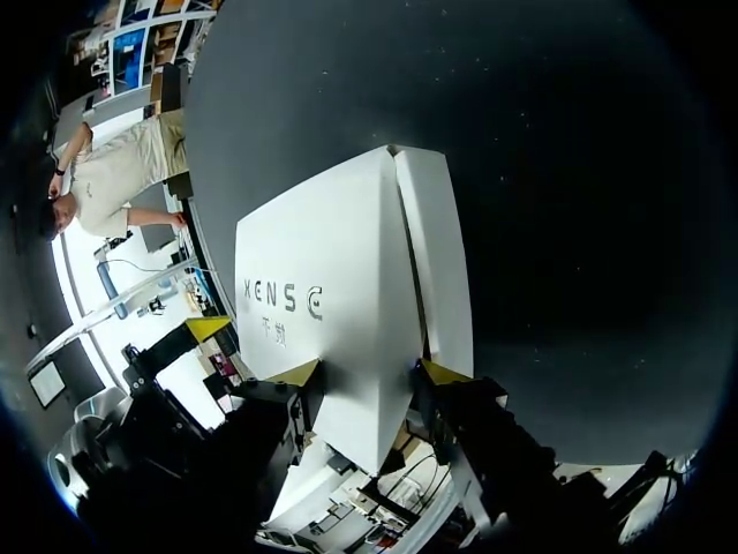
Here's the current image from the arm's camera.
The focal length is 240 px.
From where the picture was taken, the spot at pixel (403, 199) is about 8.9 cm away.
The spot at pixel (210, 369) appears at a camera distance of 256.6 cm.
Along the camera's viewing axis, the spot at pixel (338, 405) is 10.9 cm out.
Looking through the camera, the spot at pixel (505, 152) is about 8.3 cm away.
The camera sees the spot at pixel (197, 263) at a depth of 105.6 cm.
